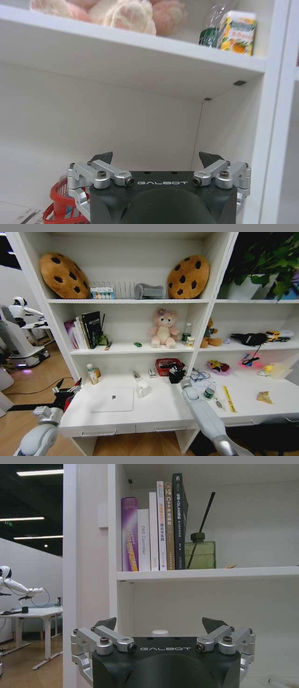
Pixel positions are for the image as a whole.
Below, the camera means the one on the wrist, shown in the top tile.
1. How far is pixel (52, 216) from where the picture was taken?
roughly 31.0 centimeters
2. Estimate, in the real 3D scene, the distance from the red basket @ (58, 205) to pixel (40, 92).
roughly 30.0 centimeters
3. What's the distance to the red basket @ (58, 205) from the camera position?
roughly 26.0 centimeters
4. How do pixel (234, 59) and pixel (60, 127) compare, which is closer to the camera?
pixel (234, 59)
